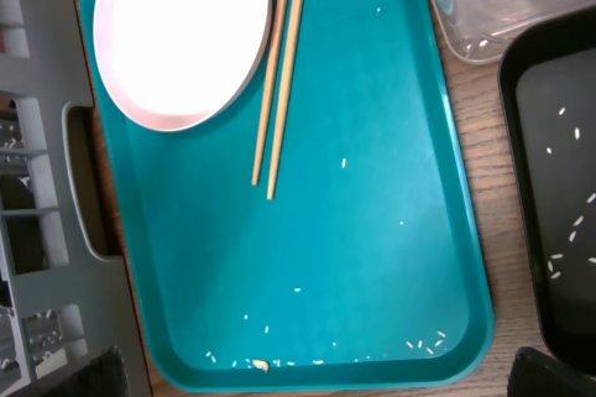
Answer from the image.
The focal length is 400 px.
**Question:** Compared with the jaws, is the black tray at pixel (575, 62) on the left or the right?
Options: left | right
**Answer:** right

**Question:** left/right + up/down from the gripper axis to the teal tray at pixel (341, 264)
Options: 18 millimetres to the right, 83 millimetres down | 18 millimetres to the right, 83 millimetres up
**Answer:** 18 millimetres to the right, 83 millimetres down

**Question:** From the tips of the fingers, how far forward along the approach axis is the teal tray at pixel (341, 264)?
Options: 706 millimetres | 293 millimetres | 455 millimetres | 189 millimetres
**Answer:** 189 millimetres

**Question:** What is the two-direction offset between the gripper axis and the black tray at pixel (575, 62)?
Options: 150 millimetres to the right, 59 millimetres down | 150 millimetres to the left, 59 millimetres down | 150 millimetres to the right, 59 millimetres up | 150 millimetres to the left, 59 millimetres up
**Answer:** 150 millimetres to the right, 59 millimetres up

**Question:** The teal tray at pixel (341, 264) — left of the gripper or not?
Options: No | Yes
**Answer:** No

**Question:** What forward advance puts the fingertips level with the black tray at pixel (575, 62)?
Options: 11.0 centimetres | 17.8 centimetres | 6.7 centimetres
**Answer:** 17.8 centimetres

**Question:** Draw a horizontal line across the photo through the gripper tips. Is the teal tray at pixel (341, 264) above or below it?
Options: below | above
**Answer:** above

